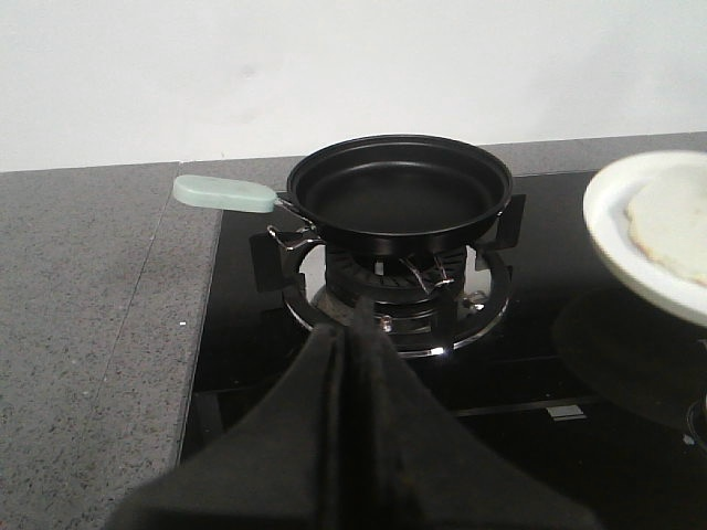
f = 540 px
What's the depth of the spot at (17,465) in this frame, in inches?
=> 12.0
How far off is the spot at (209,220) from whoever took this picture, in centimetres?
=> 53.5
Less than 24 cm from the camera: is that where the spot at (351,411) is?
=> Yes
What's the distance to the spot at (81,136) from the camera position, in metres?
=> 0.615
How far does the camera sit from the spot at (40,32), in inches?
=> 21.6
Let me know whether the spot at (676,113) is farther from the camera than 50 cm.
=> Yes
